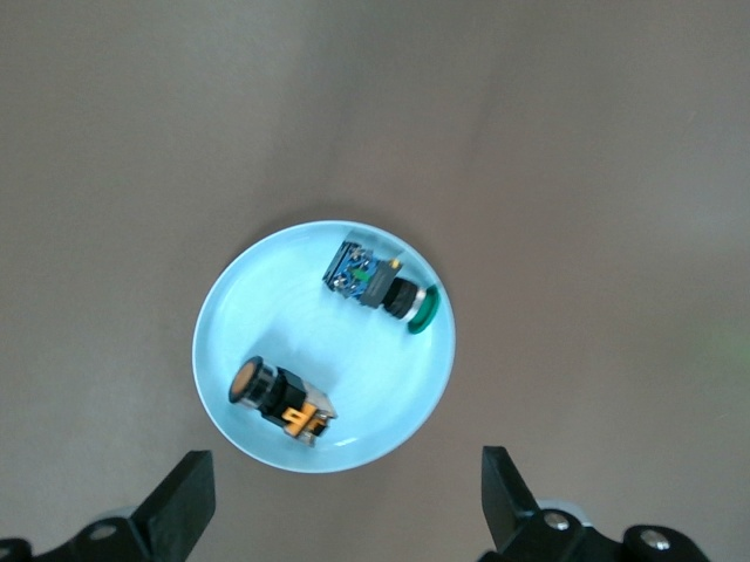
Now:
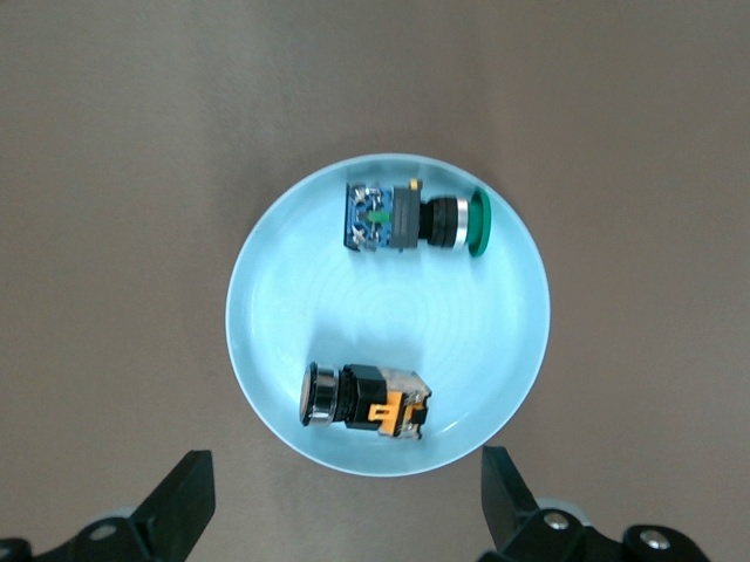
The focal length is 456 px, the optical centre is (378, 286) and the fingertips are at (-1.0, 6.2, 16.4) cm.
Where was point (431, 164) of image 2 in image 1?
[412, 255]
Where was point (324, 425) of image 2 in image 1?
[244, 408]
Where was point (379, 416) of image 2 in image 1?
[291, 418]
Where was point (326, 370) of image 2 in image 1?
[268, 368]
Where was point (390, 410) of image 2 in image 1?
[302, 417]
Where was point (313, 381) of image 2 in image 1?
[257, 372]
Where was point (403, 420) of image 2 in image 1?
[306, 428]
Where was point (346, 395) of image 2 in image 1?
[275, 392]
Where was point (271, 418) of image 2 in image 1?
[202, 384]
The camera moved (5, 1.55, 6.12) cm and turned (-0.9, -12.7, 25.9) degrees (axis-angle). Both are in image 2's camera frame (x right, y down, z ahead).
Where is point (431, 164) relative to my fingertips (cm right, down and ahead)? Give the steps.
Match in image 1: (412, 255)
Lens distortion: small
Corrected for the turn = (412, 255) rotated by (0.9, 12.7, -25.9) degrees = (494, 211)
Shift in x = 494 - 431 = 63 px
Pixels from centre = 494 - 378 = 116 px
Depth = (focal length · move right - pixels from centre · move ahead) / shift = (456 · 5 - 116 · 6.12) / 63 = (2280 - 709.92) / 63 = 1570.08 / 63 = 24.9 cm
Right of the camera = (x - centre x) · depth / focal length = (431 - 378) · 24.9 / 456 = 2.9 cm
Down from the camera = (y - centre y) · depth / focal length = (164 - 286) · 24.9 / 456 = -6.7 cm
From the fingertips = (right, down, depth) - fingertips = (2.9, -6.7, 24.9) - (-1.0, 6.2, 16.4) = (3.9, -12.9, 8.5) cm
Between the fingers? no
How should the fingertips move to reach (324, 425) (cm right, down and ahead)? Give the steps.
Match in image 1: (244, 408)
Lens distortion: small
Corrected for the turn = (244, 408) rotated by (0.9, 12.7, -25.9) degrees = (408, 420)
Shift in x = 408 - 324 = 84 px
Pixels from centre = 408 - 378 = 30 px
Depth = (focal length · move right - pixels from centre · move ahead) / shift = (456 · 5 - 30 · 6.12) / 84 = (2280 - 183.6) / 84 = 2096.4 / 84 = 25.0 cm
Right of the camera = (x - centre x) · depth / focal length = (324 - 378) · 25.0 / 456 = -3.0 cm
Down from the camera = (y - centre y) · depth / focal length = (425 - 286) · 25.0 / 456 = 7.6 cm
From the fingertips = (right, down, depth) - fingertips = (-3.0, 7.6, 25.0) - (-1.0, 6.2, 16.4) = (-2.0, 1.4, 8.6) cm
Between the fingers? no
